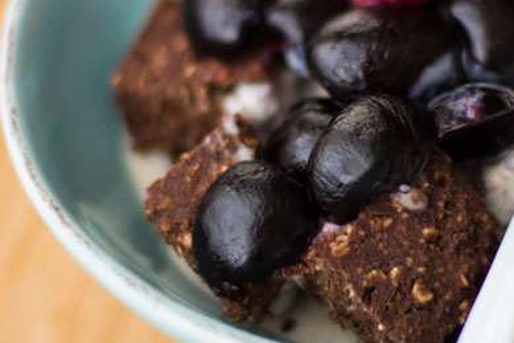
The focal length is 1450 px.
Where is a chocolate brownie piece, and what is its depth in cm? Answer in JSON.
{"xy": [406, 264], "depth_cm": 22.1}
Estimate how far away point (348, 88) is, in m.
0.230
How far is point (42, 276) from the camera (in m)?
0.266
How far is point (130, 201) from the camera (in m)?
0.259
